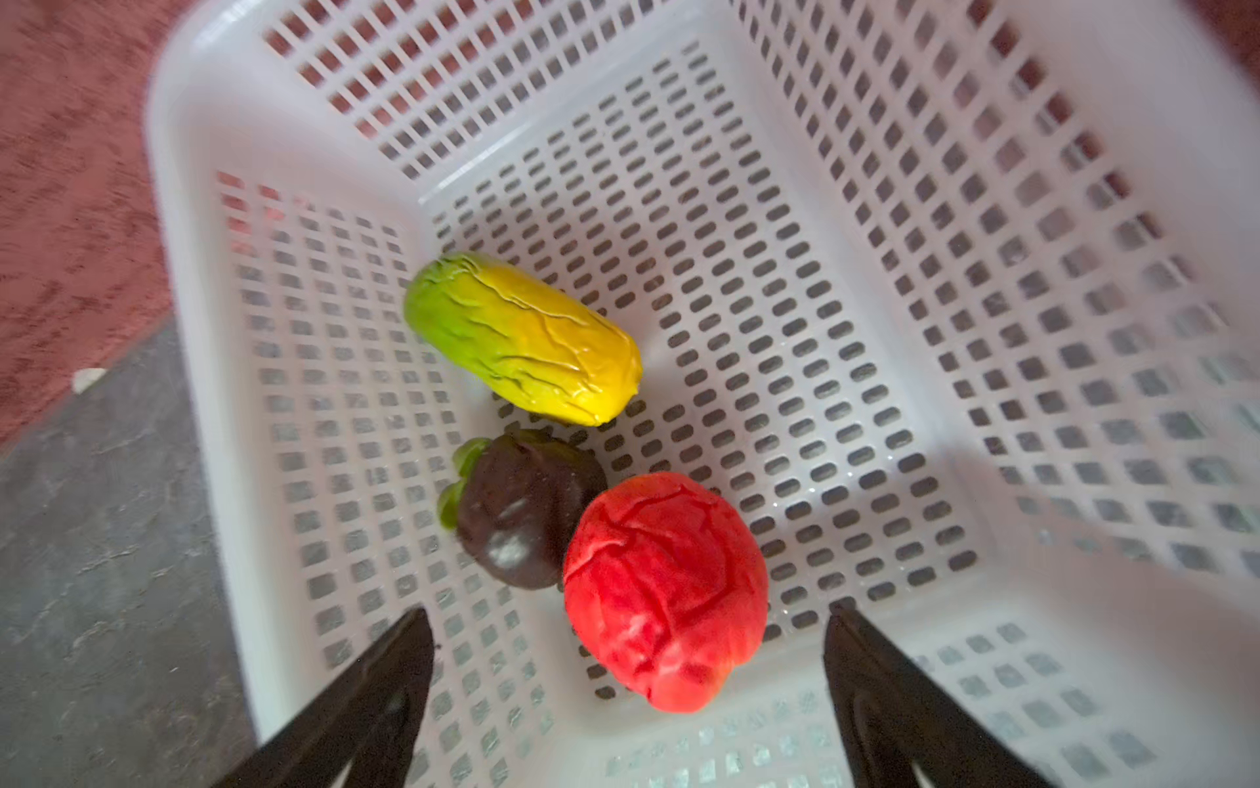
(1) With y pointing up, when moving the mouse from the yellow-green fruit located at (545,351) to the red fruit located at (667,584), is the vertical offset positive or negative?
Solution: negative
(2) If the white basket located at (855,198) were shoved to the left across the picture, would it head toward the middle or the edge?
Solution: the middle
